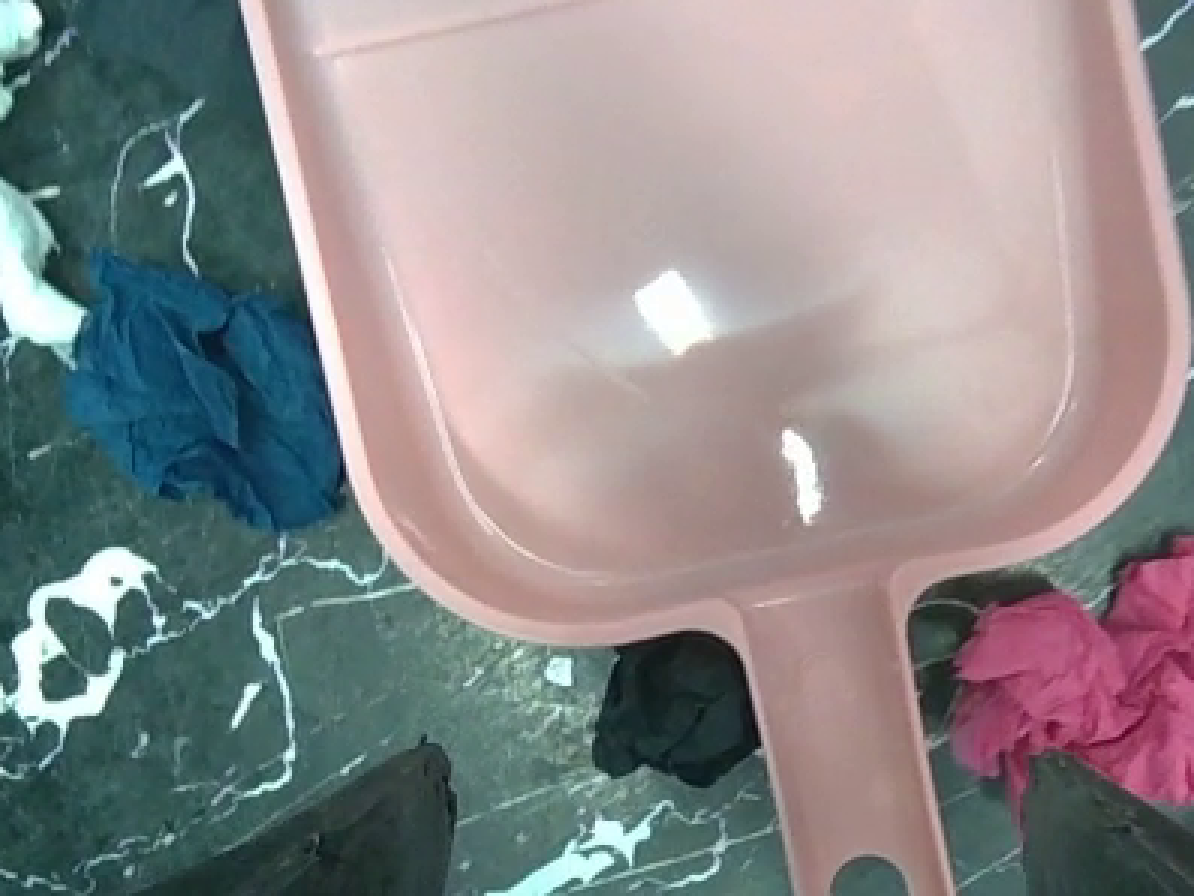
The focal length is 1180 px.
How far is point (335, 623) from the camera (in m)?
0.233
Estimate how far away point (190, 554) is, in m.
0.231
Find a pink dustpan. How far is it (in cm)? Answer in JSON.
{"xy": [735, 224], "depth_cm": 21.3}
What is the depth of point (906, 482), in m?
0.219
